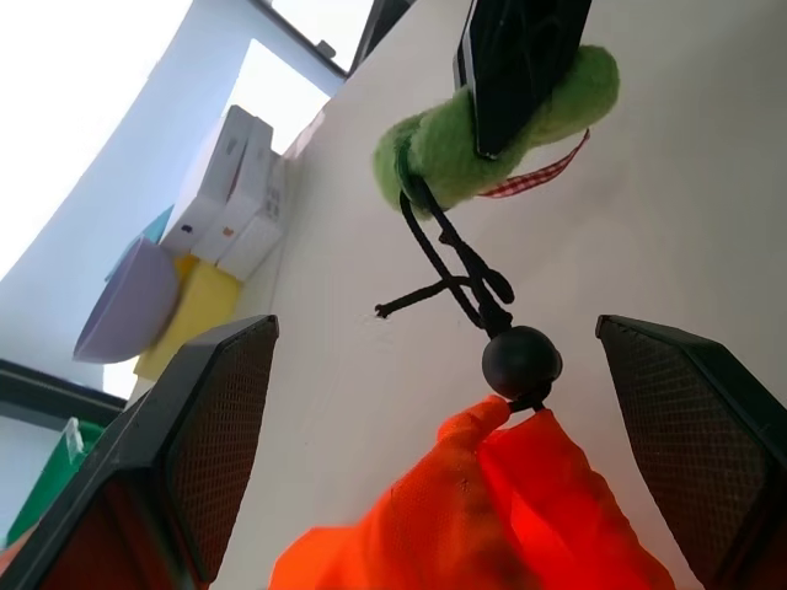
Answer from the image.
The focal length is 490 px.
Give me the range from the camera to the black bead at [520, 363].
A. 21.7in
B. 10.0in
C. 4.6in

C. 4.6in

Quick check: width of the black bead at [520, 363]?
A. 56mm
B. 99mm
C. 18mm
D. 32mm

C. 18mm

